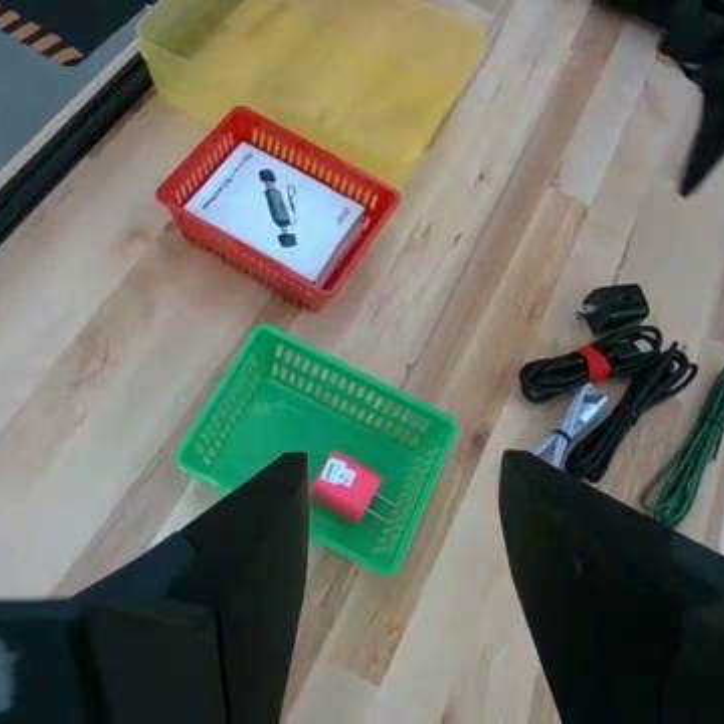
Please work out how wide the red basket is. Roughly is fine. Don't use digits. one hundred fifty-one millimetres
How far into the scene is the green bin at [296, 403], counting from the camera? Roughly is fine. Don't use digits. four hundred eighty-three millimetres
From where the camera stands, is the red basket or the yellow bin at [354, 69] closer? the red basket
